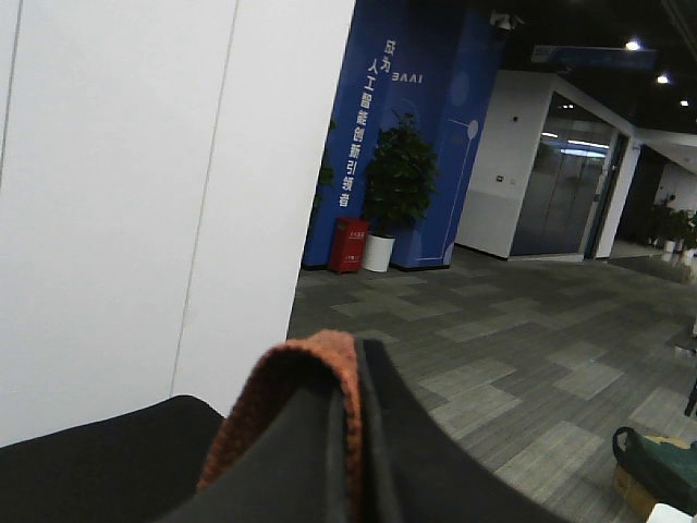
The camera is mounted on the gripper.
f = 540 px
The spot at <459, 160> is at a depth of 6.05 m.
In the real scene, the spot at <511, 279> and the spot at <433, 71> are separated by 2.45 m, point to point.
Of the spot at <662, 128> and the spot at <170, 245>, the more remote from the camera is the spot at <662, 128>.
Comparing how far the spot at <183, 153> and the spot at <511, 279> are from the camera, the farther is the spot at <511, 279>.
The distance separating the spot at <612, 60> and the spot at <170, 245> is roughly 6.23 m.
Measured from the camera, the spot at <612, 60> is 6.02 m away.
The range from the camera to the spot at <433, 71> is 5.60 m.
